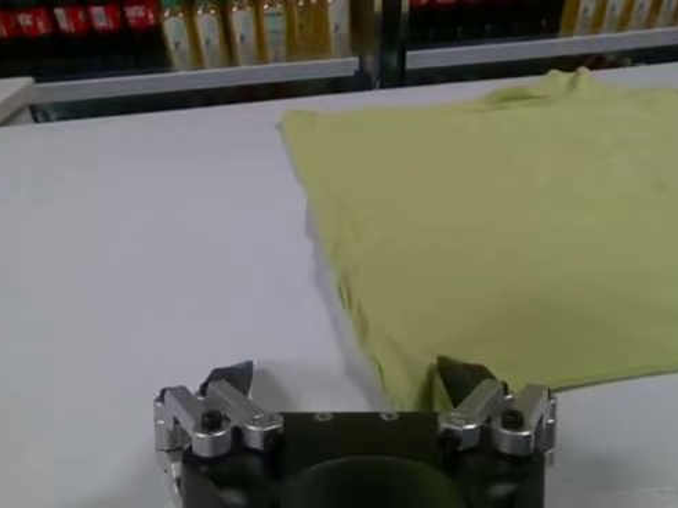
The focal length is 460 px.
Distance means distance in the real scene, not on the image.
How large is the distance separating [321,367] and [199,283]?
0.11 m

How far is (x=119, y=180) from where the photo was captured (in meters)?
0.42

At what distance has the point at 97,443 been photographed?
20.3 centimetres

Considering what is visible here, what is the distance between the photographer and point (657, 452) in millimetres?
200

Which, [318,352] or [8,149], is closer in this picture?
[318,352]

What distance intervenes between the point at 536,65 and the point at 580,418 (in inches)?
55.32

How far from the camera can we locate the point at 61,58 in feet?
3.15

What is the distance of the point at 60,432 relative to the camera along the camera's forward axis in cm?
20.8

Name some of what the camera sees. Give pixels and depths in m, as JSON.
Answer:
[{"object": "T-shirt", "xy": [540, 207], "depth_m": 0.363}]

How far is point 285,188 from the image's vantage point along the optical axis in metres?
0.40

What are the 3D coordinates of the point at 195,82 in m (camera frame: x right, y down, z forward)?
(-0.328, -0.391, 1.025)

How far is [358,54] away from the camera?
1.07 m

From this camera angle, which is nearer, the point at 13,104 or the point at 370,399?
the point at 370,399

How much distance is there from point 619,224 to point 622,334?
120 mm

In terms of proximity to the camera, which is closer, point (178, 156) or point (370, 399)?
point (370, 399)

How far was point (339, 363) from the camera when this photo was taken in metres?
0.24

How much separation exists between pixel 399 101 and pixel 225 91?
756 millimetres

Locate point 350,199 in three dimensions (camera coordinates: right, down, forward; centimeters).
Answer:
(0.9, -4.5, 37.9)
